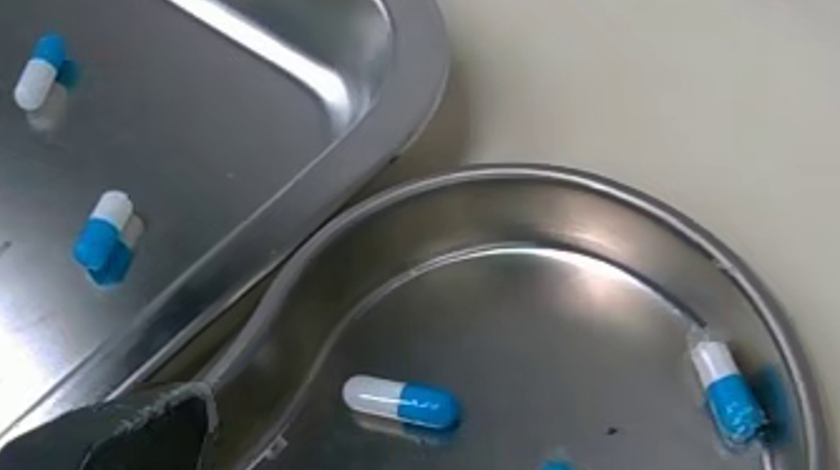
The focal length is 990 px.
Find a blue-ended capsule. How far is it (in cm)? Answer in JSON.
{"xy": [738, 415], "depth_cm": 17.6}
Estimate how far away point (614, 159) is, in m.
0.216
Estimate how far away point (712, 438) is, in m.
0.178
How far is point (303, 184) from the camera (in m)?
0.197
